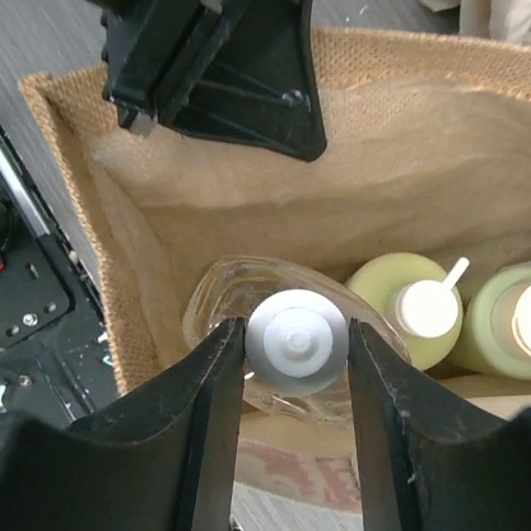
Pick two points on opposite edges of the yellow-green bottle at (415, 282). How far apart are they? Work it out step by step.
True size ≈ 6.1 cm
Edge pixels: (391, 253), (458, 335)
Size in the image = √((458 - 391)² + (335 - 253)²) = 106 px
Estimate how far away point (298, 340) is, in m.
0.132
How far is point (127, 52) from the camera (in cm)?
14.5
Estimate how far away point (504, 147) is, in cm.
26.7
